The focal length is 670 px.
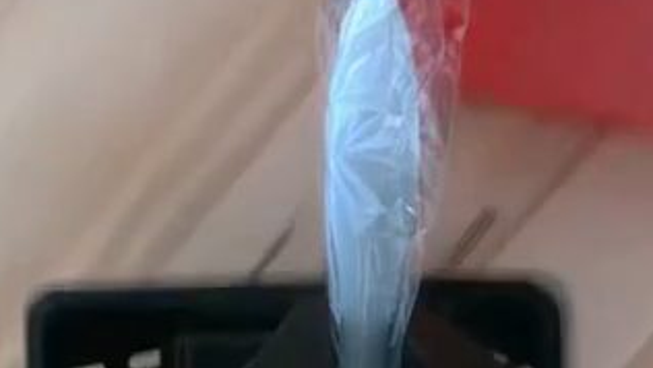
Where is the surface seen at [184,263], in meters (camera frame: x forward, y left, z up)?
(0.193, 0.041, -0.023)

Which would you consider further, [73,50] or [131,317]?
[73,50]

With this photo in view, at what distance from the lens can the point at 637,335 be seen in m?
0.174

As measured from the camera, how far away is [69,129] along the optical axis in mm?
202

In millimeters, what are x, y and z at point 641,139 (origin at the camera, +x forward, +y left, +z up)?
(178, -82, 11)

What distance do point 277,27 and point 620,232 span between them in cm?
10.9

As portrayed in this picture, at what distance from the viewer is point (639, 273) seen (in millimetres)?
175

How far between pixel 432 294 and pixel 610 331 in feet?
0.243

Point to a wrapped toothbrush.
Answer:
[370,151]

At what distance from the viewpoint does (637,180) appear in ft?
0.582

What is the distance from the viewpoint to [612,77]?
0.581 feet

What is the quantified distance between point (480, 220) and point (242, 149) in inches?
2.74

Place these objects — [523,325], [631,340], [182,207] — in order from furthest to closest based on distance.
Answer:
[182,207]
[631,340]
[523,325]

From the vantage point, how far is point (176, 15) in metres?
0.201

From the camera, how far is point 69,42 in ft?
0.674

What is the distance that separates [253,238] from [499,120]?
0.247 feet

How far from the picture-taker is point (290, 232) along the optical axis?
19.0 cm

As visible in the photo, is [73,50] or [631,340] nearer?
[631,340]
